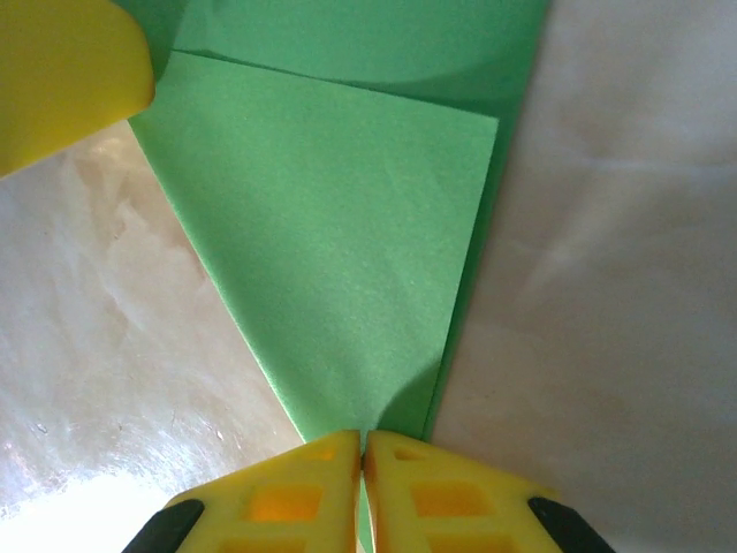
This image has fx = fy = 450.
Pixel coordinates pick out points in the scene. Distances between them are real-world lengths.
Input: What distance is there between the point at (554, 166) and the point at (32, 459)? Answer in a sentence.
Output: The vector from the point at (554, 166) to the point at (32, 459) has a length of 203 mm.
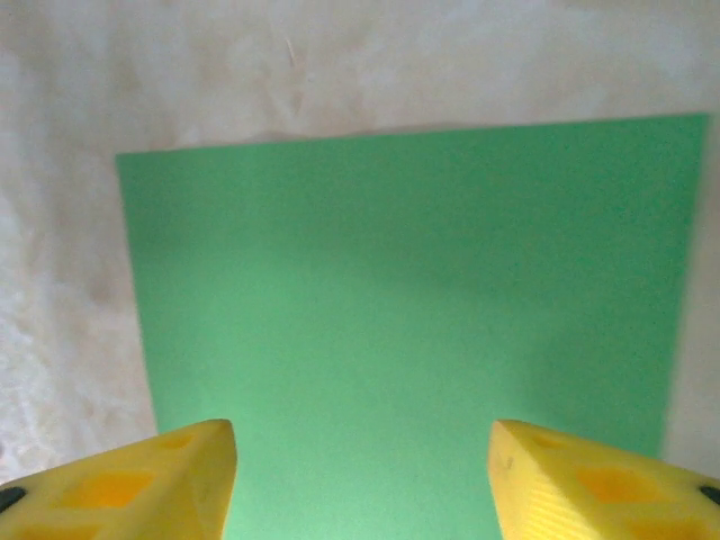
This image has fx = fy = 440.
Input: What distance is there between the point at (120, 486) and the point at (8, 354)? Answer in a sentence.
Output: The vector from the point at (120, 486) to the point at (8, 354) has a length of 345 mm.
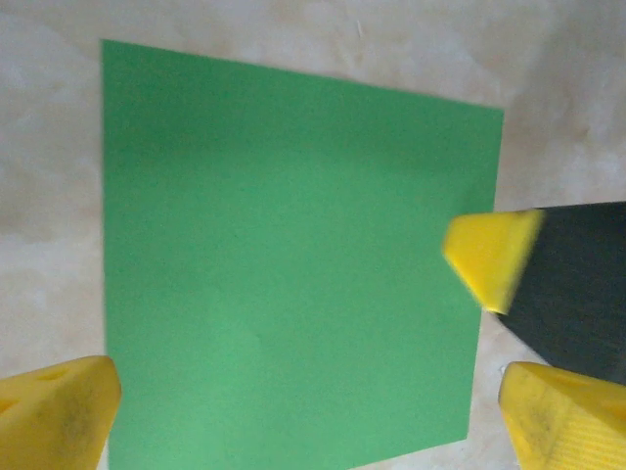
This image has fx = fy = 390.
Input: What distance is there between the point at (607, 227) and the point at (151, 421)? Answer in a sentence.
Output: The vector from the point at (607, 227) to the point at (151, 421) has a length of 176 mm.
